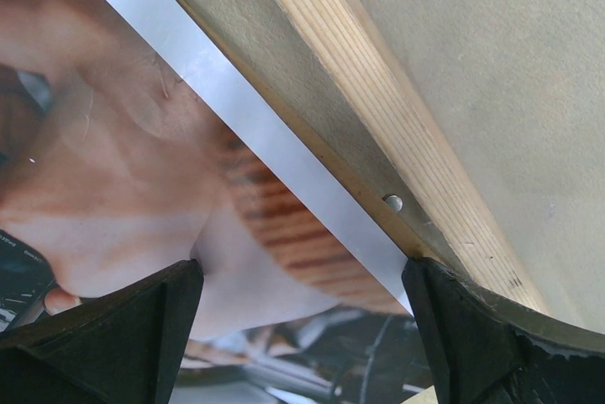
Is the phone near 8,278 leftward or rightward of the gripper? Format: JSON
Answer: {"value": "left"}
